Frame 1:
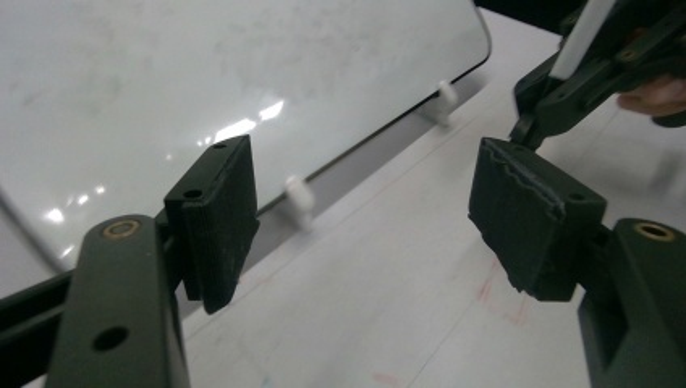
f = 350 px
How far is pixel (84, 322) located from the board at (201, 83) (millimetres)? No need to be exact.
164 mm
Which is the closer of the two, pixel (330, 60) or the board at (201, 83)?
The board at (201, 83)
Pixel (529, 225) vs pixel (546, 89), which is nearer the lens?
Pixel (529, 225)
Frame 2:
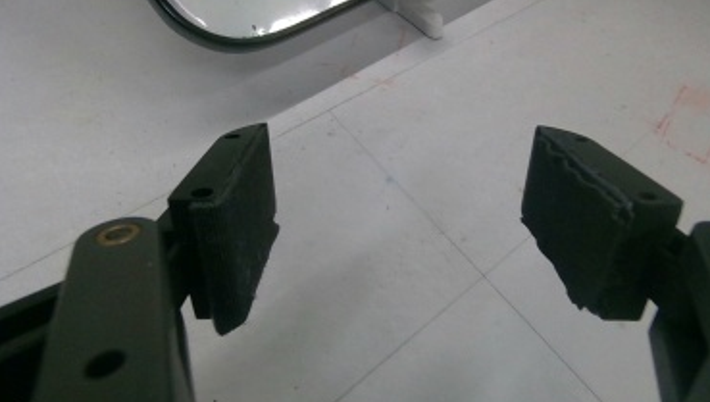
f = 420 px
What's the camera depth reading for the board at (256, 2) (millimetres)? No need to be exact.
154 mm
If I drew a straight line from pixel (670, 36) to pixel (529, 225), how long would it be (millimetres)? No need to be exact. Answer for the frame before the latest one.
169 mm
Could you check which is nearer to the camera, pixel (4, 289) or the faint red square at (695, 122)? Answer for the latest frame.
Pixel (4, 289)
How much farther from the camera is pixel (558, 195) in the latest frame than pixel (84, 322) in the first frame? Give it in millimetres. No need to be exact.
38 mm
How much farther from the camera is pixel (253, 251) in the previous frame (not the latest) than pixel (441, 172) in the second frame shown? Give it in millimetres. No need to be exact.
48 mm
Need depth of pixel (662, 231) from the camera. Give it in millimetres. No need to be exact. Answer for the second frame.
72 mm
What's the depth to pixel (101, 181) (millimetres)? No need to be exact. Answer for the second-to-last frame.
158 mm
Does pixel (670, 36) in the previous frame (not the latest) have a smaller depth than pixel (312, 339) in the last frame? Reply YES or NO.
NO
